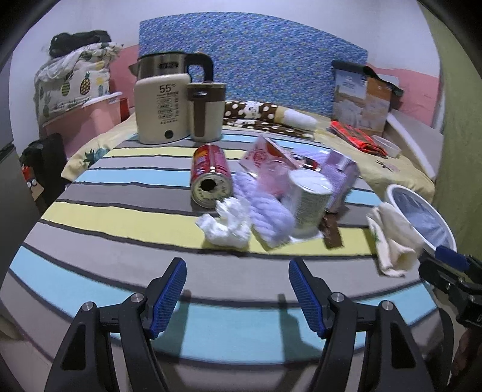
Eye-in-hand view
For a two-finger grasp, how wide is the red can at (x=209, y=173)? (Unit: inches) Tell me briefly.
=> It's about 1.8 inches across.
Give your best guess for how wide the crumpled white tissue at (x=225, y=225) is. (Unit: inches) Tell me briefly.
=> About 1.8 inches across.
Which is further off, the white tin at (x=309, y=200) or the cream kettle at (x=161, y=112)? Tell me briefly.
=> The cream kettle is deeper.
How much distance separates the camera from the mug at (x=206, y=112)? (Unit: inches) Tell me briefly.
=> 13.4 inches.
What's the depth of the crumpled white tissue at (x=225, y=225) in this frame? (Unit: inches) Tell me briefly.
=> 6.3 inches or so.
